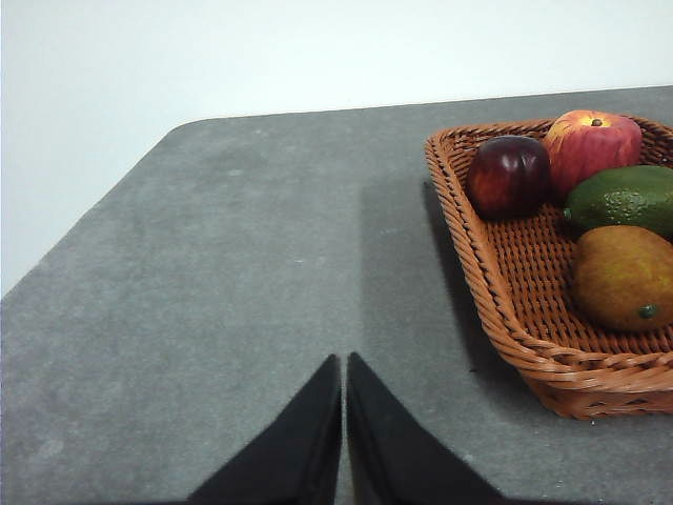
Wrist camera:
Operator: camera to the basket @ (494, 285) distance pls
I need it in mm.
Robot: 235 mm
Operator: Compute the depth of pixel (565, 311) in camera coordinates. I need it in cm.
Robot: 29.0 cm
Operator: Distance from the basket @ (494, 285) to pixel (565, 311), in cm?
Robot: 8.3 cm
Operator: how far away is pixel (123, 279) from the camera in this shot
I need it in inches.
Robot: 14.7 in
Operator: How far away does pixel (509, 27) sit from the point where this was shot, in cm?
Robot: 64.3 cm
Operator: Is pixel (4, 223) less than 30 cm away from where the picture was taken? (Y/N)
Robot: N
